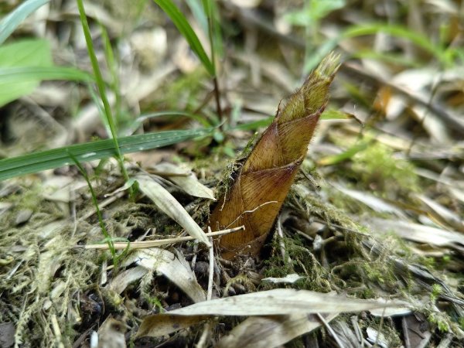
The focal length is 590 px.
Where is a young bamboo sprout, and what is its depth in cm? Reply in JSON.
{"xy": [273, 166], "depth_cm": 24.1}
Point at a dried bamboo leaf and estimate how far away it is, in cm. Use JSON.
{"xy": [281, 305], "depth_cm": 22.8}
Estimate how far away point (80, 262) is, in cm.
25.5
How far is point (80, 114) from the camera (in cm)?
35.7
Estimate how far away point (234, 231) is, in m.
0.254
